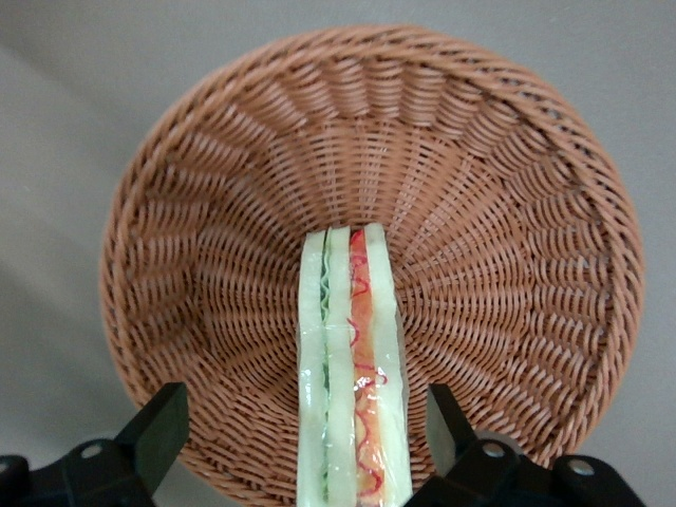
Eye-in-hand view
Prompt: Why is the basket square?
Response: It isn't square; it's round.

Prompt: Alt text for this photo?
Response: A wrapped sandwich lies in a round wicker basket, with black gripper fingers at the bottom edge.

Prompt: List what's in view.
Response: Wicker basket, wrapped sandwich, black gripper fingers, grey surface

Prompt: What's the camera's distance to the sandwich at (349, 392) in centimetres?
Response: 19.1 centimetres.

